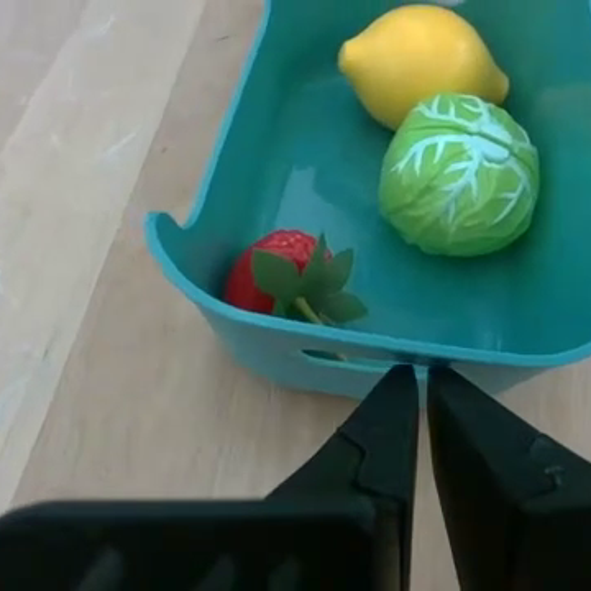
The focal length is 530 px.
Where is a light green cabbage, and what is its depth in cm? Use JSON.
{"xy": [458, 174], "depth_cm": 14.6}
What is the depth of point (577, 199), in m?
0.14
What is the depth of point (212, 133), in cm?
19.1
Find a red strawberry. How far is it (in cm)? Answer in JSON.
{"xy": [278, 271], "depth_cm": 13.4}
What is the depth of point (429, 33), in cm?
16.8
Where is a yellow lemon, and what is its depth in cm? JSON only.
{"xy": [422, 63], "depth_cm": 16.8}
